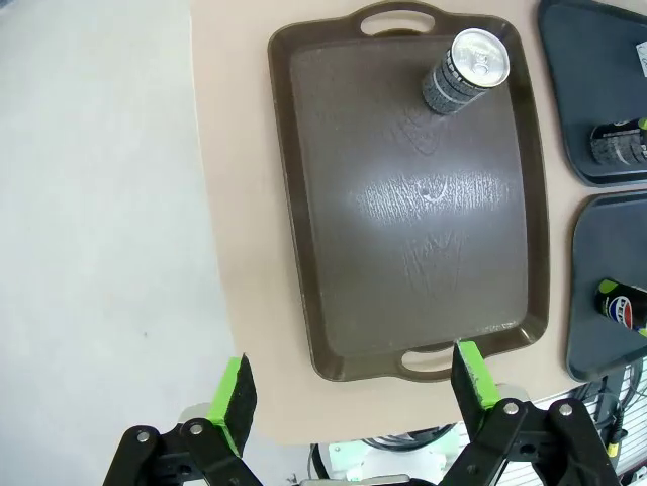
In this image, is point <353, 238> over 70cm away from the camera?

No

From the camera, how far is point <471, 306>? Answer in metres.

That's 0.403m.

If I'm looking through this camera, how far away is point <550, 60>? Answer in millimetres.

Its depth is about 332mm.

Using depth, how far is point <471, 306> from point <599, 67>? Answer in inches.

The distance is about 14.1in.

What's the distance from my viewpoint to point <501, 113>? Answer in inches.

The camera is 14.2in from point <501, 113>.

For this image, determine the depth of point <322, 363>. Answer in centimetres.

It's about 40.2cm away.

